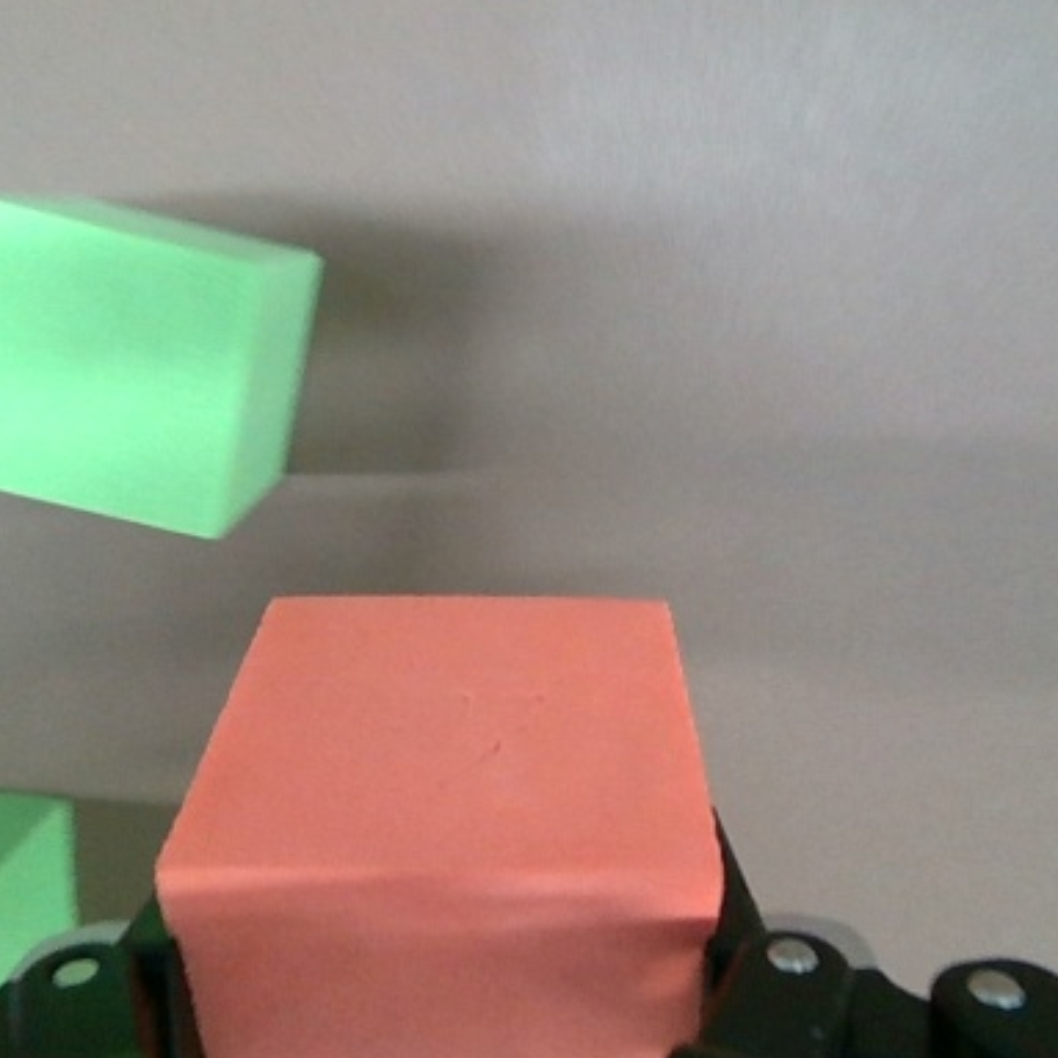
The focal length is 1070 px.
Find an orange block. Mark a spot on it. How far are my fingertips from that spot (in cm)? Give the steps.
Where the fingertips would meet: at (463, 846), depth: about 16.4 cm
Orange block: at (446, 874), depth: about 11.5 cm
Ahead = object depth - fingertip depth = 11.5 - 16.4 = -4.9 cm
Right of the fingertips: about 0.1 cm
Down from the fingertips: about -1.5 cm
Distance = sqrt(ahead^2 + right^2 + down^2) = sqrt((-4.9)^2 + 0.1^2 + (-1.5)^2) = 5.1 cm
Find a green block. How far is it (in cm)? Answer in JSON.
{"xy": [125, 341], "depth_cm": 22.0}
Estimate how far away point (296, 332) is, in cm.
26.5
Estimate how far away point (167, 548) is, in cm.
29.2
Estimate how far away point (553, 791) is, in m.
0.126
